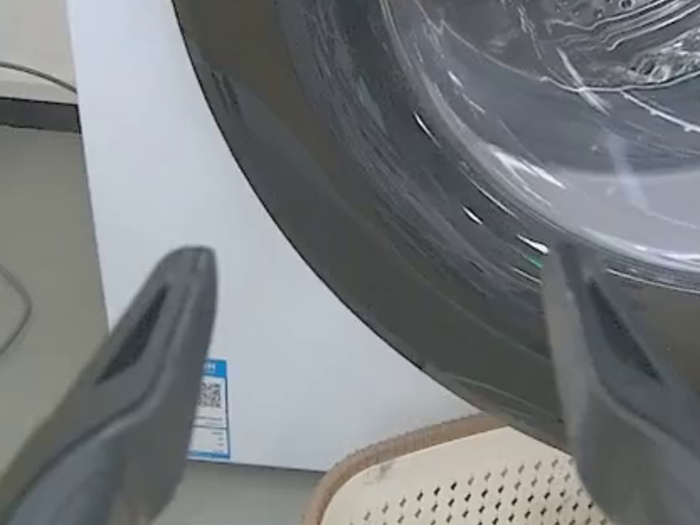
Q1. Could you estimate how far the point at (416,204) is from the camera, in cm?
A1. 45.3 cm from the camera.

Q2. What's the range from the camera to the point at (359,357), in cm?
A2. 57.0 cm from the camera.

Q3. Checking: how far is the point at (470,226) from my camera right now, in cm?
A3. Close to 45.7 cm.

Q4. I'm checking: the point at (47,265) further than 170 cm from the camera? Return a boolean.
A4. False

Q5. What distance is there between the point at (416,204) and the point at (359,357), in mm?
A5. I'd say 156 mm.

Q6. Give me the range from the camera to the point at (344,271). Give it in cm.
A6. 45.8 cm.

